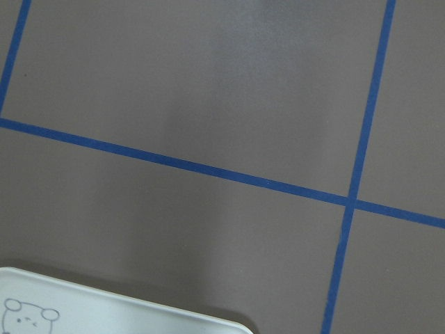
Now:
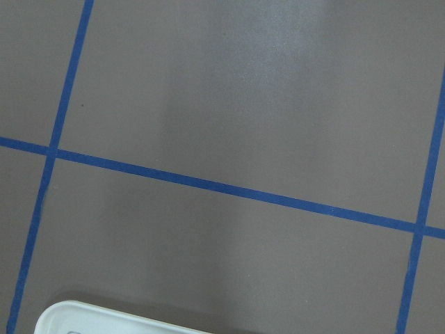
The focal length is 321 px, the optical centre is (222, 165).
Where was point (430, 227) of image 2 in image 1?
[360, 200]
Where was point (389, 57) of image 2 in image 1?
[326, 37]
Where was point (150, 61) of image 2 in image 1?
[95, 33]
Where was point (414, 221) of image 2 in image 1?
[346, 195]
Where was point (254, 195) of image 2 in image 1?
[193, 167]
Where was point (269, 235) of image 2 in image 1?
[206, 206]
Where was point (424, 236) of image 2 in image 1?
[355, 210]
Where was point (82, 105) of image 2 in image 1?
[25, 75]
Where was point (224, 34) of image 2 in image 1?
[168, 9]
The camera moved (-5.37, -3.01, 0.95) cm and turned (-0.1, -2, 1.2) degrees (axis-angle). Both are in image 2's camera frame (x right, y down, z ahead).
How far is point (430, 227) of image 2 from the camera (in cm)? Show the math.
Match in image 1: (360, 200)
Lens distortion: small
With the camera's turn undone = (360, 200) rotated by (0.1, 2, -1.2) degrees = (374, 197)
Shift in x = 374 - 430 = -56 px
Pixels from centre = 374 - 222 = 152 px
Depth = (focal length * move right - pixels from centre * move ahead) / shift = (321 * (-5.37) - 152 * 0.95) / (-56) = (-1723.77 - 144.4) / (-56) = -1868.17 / (-56) = 33.4 cm
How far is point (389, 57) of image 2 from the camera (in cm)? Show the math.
Match in image 1: (326, 37)
Lens distortion: small
With the camera's turn undone = (326, 37) rotated by (0.1, 2, -1.2) degrees = (336, 33)
Shift in x = 336 - 389 = -53 px
Pixels from centre = 336 - 222 = 114 px
Depth = (focal length * move right - pixels from centre * move ahead) / shift = (321 * (-5.37) - 114 * 0.95) / (-53) = (-1723.77 - 108.3) / (-53) = -1832.07 / (-53) = 34.6 cm
